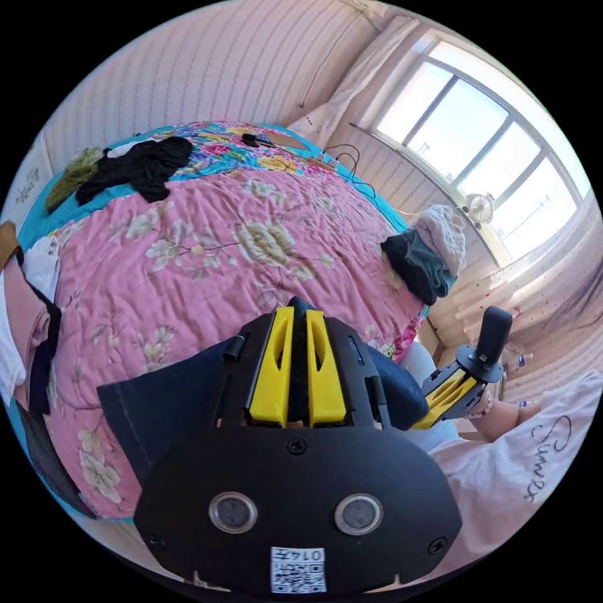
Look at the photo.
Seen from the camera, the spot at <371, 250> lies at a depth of 65 centimetres.
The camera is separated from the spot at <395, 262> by 65 centimetres.
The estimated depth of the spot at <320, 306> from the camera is 44 centimetres.
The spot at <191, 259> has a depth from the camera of 37 centimetres.
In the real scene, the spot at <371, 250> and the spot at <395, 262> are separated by 11 centimetres, point to point.
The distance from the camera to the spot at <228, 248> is 43 centimetres.
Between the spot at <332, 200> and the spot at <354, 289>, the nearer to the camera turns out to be the spot at <354, 289>.
